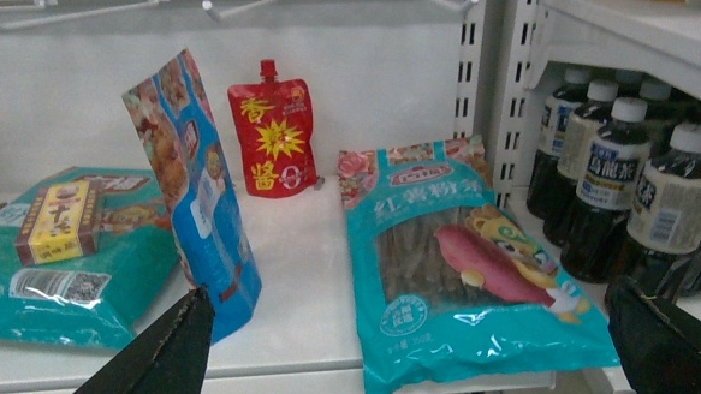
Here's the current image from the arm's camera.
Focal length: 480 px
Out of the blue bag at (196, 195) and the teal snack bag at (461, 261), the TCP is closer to the blue bag.
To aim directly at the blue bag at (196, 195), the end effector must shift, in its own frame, down.
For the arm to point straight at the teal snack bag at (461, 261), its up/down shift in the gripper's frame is 19.7 cm down.
